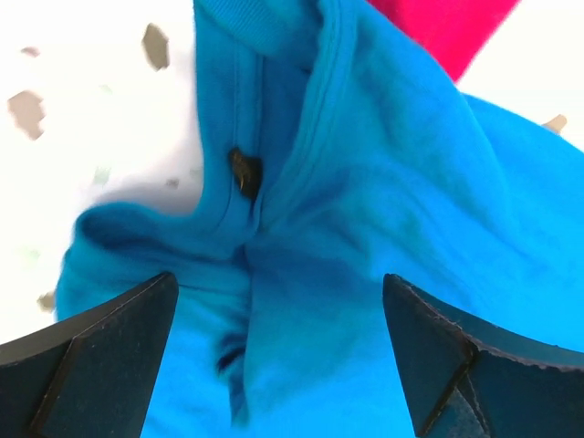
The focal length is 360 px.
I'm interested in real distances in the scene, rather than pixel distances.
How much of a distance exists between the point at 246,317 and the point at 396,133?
4.20 inches

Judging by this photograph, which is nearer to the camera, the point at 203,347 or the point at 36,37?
the point at 36,37

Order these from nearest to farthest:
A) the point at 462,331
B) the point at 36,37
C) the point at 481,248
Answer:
the point at 462,331, the point at 36,37, the point at 481,248

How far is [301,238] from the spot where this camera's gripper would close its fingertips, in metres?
0.021

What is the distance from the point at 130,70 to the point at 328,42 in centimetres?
6.8

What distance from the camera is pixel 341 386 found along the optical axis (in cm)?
18.8

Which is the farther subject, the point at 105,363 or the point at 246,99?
the point at 246,99

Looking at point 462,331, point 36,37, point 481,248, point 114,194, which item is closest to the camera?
point 462,331

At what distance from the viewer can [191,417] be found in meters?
0.185

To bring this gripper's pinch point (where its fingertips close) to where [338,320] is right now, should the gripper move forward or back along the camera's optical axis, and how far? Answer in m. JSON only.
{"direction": "forward", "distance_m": 0.024}

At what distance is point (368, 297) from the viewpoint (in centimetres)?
16.9

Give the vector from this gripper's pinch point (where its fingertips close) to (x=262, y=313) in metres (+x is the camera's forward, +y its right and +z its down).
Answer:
(0.019, -0.009, 0.019)

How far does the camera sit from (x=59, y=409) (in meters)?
0.074

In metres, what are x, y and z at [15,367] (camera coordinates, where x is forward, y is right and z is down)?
(0.063, -0.050, 0.026)

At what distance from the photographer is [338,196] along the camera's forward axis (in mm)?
146

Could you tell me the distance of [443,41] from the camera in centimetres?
11.3

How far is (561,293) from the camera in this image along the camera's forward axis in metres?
0.199

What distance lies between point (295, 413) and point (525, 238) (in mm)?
148

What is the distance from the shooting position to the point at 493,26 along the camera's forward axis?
0.110 metres

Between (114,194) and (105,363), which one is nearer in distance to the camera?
(105,363)

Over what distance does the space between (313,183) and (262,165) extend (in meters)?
0.022

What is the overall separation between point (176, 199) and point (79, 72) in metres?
0.055

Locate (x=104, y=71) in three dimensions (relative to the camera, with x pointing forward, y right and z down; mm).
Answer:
(120, -66, -51)

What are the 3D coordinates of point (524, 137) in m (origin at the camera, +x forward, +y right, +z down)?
(0.152, 0.098, -0.037)

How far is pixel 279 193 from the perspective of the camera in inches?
5.58

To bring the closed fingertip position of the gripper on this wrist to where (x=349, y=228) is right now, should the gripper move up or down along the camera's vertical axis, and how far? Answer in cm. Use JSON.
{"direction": "up", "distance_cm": 2.2}

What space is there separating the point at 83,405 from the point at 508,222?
0.172 meters
